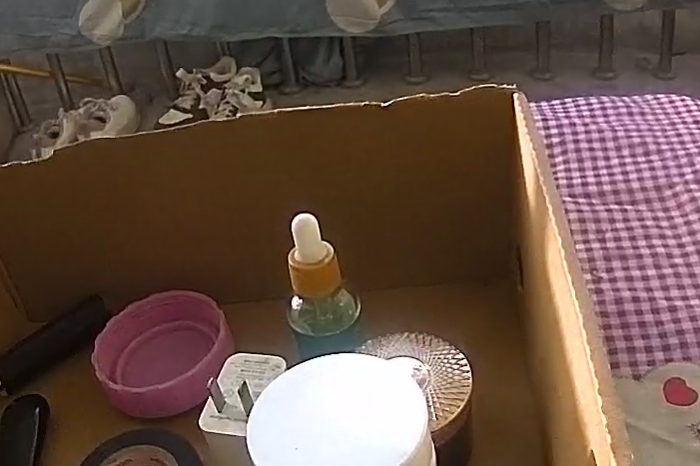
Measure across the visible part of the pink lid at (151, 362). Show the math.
Physical size ≈ 7.0 cm
Edge pixels: (102, 387), (227, 324)
Size in the image = √((227 − 102)² + (387 − 324)²) = 140 px
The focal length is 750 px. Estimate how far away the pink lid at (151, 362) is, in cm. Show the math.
Depth = focal length × physical size ÷ size in the image = 750 × 7.0 ÷ 140 = 37.5 cm
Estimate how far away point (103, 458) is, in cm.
30.9
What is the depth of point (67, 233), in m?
0.363
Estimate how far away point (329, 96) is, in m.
1.570
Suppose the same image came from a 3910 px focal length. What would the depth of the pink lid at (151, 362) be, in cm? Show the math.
Depth = focal length × physical size ÷ size in the image = 3910 × 7.0 ÷ 140 = 195.5 cm
